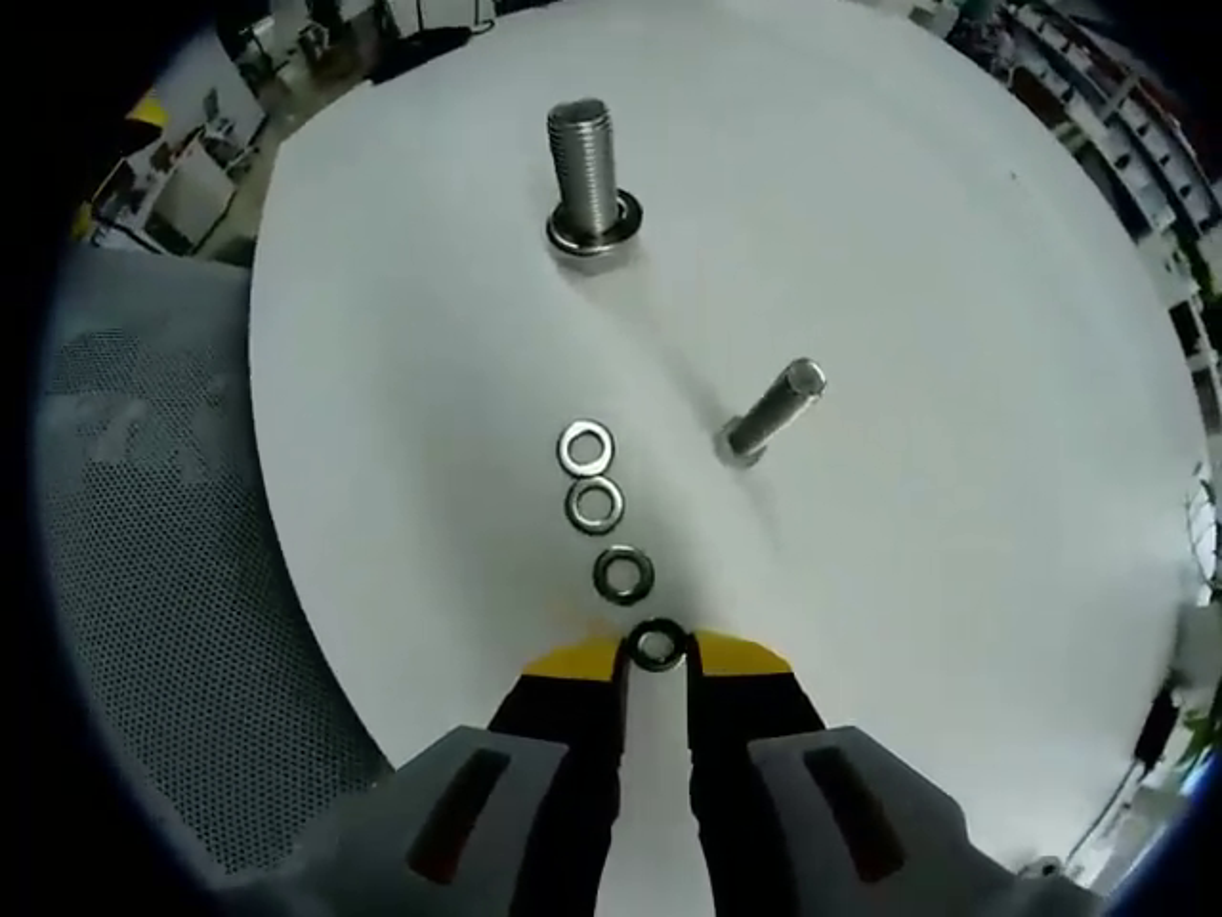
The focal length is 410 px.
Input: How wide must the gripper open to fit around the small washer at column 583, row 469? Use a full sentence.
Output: A gripper closing on the small washer at column 583, row 469 needs an opening of about 1.9 cm.
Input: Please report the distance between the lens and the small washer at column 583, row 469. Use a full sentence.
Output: The distance between the lens and the small washer at column 583, row 469 is 13.4 cm.
